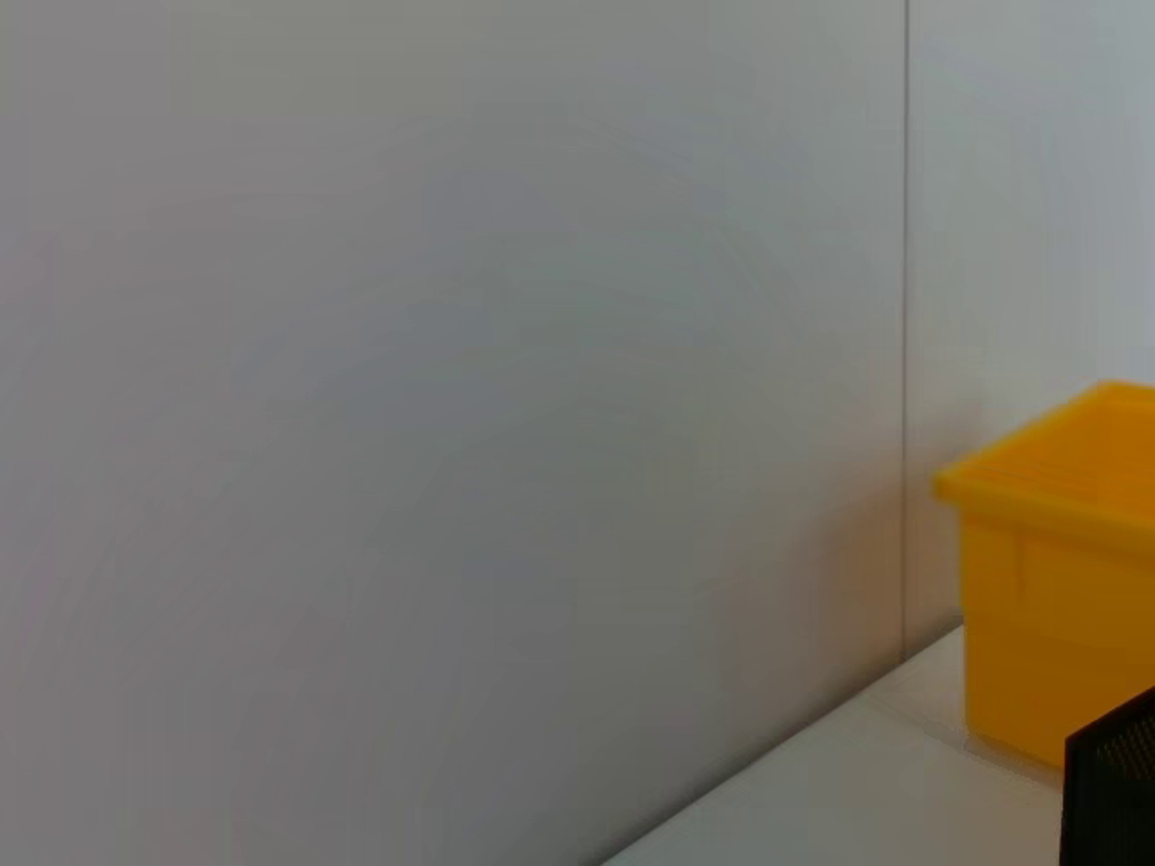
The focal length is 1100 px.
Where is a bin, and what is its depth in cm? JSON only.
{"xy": [1056, 500], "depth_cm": 38.6}
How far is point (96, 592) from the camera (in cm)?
28.2
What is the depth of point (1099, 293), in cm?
57.2
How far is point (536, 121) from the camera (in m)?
0.336
